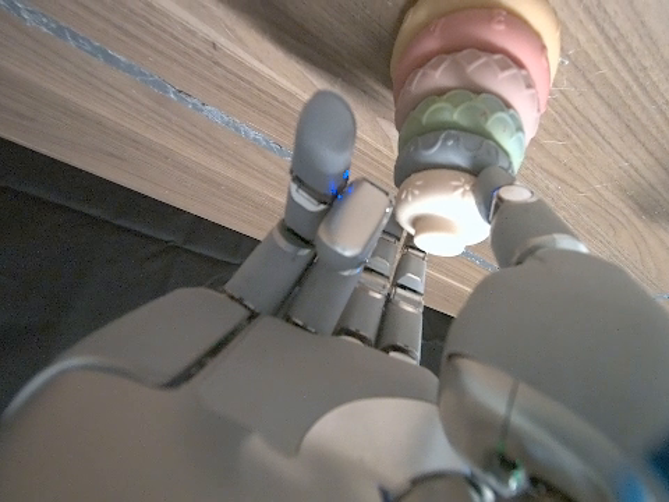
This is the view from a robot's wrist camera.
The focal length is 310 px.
**Question:** Estimate the camera's range to the spot at x=597, y=335. (Unit: cm) Leave out the unit.
**Answer:** 4.6

**Question:** In three-dimensional space, how far apart are the spot at x=597, y=335 and the spot at x=609, y=23? (Unit: cm) Leave out the unit.
**Answer:** 17.8

**Question:** how far is it the spot at x=563, y=38 to the spot at x=126, y=155
(Unit: cm) Leave out the unit.
**Answer:** 43.3

**Question:** How far is the spot at x=654, y=169 from me, looking through this camera? (Unit: cm) Leave out the unit.
**Answer:** 20.2

**Question:** Estimate the camera's range to the spot at x=609, y=23. (Unit: cm) Leave out the unit.
**Answer:** 14.0

**Question:** Which is nearer to us in this shot, the spot at x=563, y=38 or the spot at x=293, y=216?
**Answer:** spot at x=293, y=216

**Question:** Along the viewing direction, how far away is the spot at x=272, y=36? (Unit: cm) Leave out the unit.
**Answer:** 20.7

